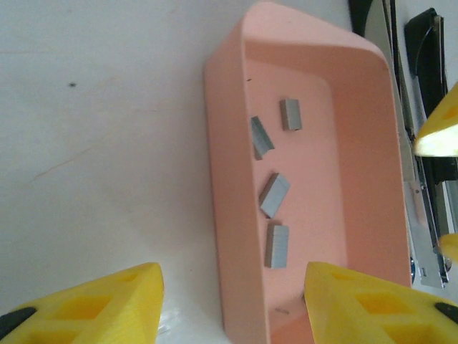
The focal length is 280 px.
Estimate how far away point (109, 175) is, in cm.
12.3
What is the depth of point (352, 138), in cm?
20.9
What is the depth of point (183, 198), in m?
0.142
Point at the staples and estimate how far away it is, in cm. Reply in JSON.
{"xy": [274, 195], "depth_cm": 17.0}
